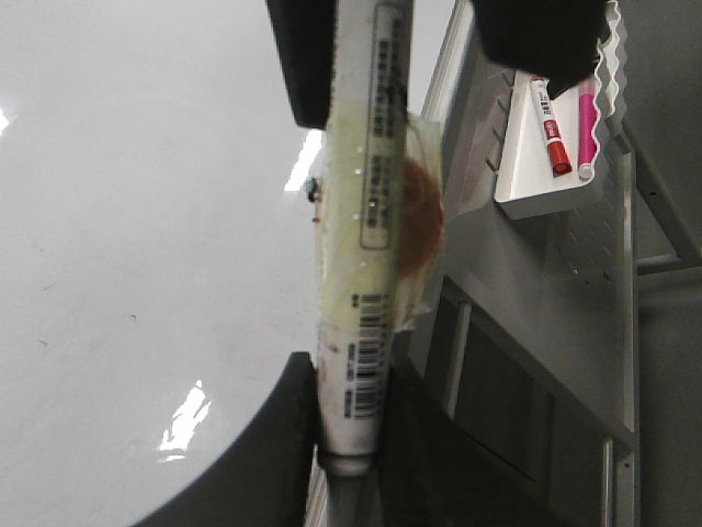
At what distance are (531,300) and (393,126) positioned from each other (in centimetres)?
43.1

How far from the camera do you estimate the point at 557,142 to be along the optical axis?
496 millimetres

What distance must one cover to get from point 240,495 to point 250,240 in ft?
0.76

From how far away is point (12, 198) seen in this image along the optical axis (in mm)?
267

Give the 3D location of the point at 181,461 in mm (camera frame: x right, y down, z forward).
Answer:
(-72, 94, 232)

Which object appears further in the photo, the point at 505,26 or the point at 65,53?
the point at 65,53

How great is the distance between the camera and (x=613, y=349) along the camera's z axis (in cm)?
62.9

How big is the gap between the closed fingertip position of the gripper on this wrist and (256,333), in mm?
158

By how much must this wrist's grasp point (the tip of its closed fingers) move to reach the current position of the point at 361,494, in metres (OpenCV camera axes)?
(0.002, 0.017, -0.009)

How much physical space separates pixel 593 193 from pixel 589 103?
10.5 cm

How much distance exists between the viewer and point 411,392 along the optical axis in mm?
96

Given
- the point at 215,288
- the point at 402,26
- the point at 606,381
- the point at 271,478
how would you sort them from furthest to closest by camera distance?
the point at 606,381
the point at 215,288
the point at 402,26
the point at 271,478

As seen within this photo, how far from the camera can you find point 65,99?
30.1 centimetres

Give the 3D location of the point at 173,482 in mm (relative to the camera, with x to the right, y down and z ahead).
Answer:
(-74, 100, 228)

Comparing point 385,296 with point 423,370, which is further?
point 423,370

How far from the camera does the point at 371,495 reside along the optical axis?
10.7 cm

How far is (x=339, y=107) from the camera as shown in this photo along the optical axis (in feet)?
0.33

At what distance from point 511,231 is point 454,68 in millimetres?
169

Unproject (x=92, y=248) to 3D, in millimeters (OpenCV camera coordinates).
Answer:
(-126, 3, 265)

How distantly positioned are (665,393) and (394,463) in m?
1.04

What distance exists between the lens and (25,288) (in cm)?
24.9

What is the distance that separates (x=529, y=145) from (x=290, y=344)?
358 millimetres

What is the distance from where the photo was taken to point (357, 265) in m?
0.10

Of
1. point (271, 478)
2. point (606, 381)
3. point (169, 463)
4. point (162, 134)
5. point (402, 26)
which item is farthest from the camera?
point (606, 381)

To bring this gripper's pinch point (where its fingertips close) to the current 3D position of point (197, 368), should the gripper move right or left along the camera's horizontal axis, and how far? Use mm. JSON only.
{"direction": "left", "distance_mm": 71}

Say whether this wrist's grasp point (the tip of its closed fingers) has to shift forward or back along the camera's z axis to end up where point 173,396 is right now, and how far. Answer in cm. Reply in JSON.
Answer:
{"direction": "forward", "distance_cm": 12.7}
